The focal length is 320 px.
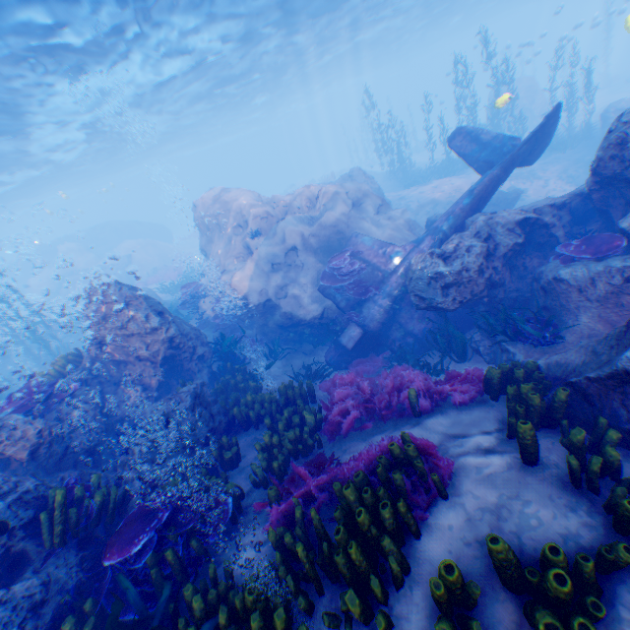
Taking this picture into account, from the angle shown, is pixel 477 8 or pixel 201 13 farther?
pixel 477 8

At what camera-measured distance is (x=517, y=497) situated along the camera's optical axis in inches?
142

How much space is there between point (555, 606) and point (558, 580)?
21 centimetres

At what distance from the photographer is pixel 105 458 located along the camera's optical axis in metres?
6.82

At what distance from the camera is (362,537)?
3.52 meters

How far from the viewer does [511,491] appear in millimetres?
3703

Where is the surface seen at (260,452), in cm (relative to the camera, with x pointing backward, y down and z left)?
(-589, 257, 102)

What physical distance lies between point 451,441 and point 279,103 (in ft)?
184

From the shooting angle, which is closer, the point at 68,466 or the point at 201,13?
the point at 68,466

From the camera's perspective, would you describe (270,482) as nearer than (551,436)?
No

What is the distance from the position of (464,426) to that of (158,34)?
68.9 feet

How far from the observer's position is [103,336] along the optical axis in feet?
29.0

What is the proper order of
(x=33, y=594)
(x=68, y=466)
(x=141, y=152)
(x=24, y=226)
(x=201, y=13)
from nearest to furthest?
(x=33, y=594) → (x=68, y=466) → (x=201, y=13) → (x=141, y=152) → (x=24, y=226)

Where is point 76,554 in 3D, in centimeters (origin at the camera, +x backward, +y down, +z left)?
(-437, 333, 331)

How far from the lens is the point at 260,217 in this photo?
15.0m

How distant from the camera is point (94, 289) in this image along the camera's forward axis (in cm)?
870

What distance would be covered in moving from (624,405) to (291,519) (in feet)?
14.8

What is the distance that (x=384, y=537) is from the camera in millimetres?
3375

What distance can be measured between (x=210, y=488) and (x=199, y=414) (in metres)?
1.83

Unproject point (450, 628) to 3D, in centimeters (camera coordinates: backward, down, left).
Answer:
(-264, 262, -113)

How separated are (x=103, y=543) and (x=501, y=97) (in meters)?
18.1

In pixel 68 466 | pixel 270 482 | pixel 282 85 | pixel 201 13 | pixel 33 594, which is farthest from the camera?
pixel 282 85

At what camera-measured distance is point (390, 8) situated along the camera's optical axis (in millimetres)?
25297
